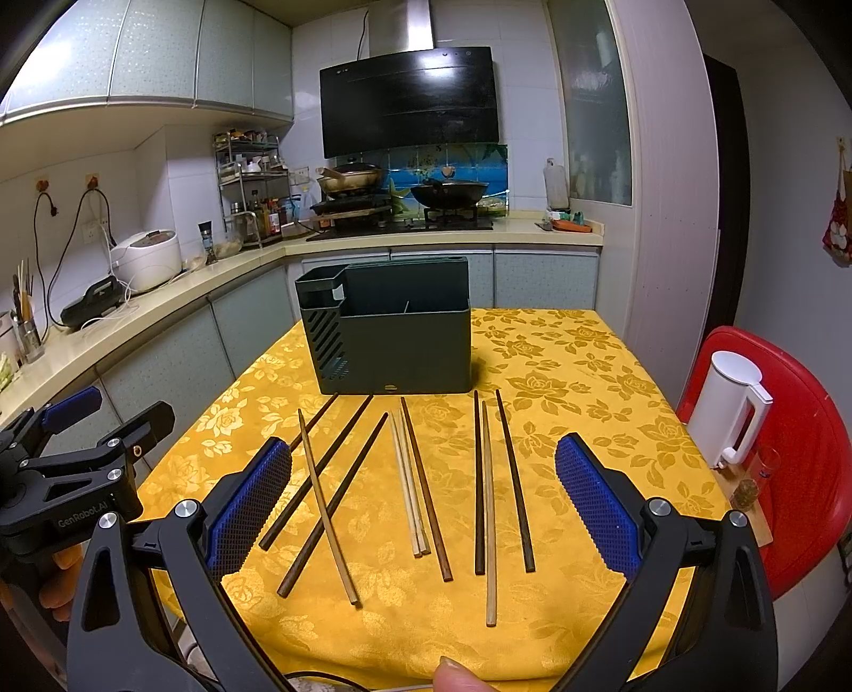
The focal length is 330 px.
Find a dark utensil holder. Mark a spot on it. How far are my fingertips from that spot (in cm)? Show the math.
Where the fingertips would meet: at (425, 440), depth ≈ 12.9 cm
Dark utensil holder: at (386, 328), depth ≈ 39.0 cm
Ahead = object depth - fingertip depth = 39.0 - 12.9 = 26.1 cm
Right of the fingertips ≈ -4.5 cm
Down from the fingertips ≈ -6.2 cm
Total distance = √(ahead² + right² + down²) = √(26.1² + (-4.5)² + (-6.2)²) = 27.2 cm
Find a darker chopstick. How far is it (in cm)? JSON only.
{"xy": [418, 462], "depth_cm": 32.2}
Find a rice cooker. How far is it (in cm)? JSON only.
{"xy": [146, 260], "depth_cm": 78.9}
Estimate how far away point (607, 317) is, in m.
0.969
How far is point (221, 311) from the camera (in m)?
0.872
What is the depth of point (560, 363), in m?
0.470
